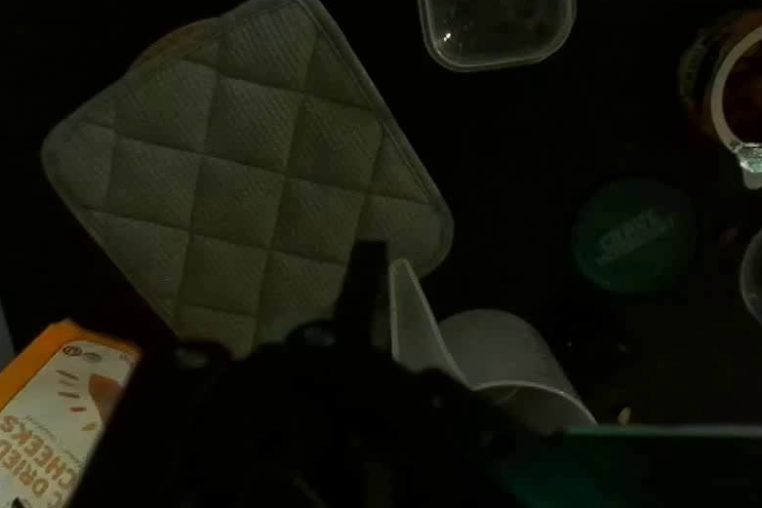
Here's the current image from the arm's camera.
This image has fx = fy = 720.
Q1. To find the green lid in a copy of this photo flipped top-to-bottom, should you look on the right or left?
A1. Right.

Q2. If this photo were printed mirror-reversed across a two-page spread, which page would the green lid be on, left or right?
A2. Left.

